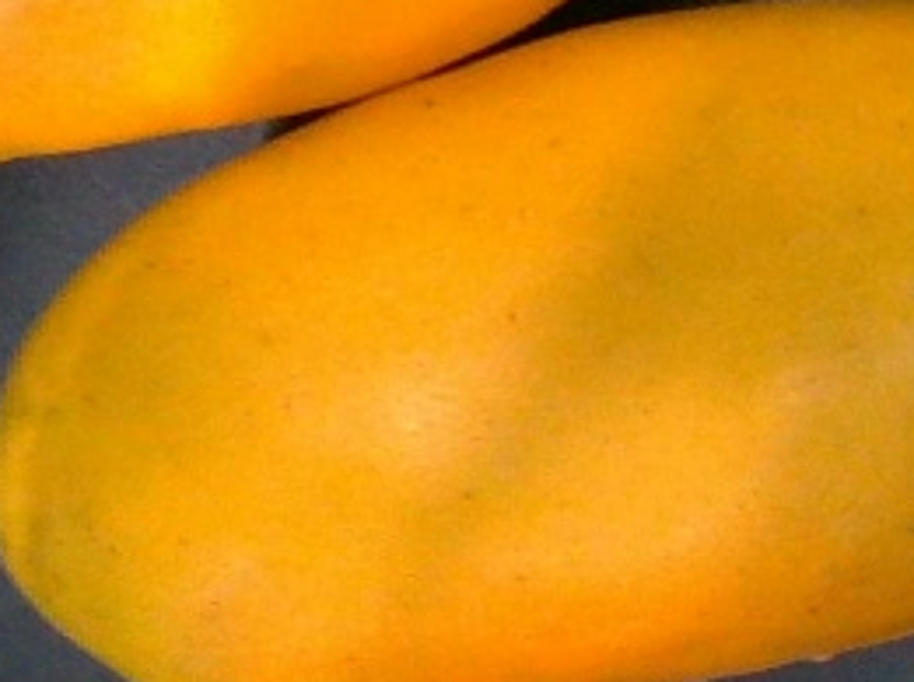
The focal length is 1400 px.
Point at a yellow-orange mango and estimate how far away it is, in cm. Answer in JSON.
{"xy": [649, 354], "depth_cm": 9.9}
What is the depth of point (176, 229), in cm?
11.4
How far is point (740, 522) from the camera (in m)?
0.10
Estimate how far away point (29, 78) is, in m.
0.11
